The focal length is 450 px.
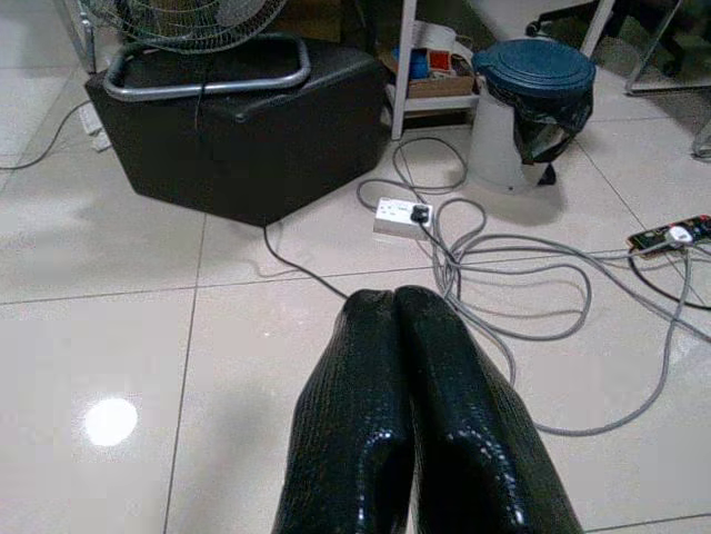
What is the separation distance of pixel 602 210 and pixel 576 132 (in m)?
0.255

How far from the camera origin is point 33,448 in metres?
0.807

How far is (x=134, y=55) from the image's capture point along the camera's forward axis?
101.7 cm

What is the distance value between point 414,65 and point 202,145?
0.678m

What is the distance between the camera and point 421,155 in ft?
4.333

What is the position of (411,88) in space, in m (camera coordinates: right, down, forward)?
(0.173, -0.506, 1.274)

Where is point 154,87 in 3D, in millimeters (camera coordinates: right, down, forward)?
(-401, -367, 920)

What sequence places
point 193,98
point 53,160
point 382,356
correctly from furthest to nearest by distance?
point 53,160 > point 193,98 > point 382,356

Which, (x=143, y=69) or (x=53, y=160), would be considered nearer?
(x=143, y=69)

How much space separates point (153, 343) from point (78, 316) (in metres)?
0.191

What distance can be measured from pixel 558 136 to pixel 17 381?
1.256 meters

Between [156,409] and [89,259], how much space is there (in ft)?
1.448

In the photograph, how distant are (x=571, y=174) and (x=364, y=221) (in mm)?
619

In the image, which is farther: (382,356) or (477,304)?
(477,304)

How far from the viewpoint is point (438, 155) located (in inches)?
51.96

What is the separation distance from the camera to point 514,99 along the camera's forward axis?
1.003m

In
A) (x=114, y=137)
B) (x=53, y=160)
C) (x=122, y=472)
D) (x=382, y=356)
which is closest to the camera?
(x=382, y=356)

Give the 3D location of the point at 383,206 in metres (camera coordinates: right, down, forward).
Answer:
(0.082, -0.149, 1.122)

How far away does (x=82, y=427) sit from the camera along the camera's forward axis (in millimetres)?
830

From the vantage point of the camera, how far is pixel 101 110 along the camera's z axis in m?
1.000

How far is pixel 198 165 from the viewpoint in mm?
1024

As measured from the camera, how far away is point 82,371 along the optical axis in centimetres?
89.7
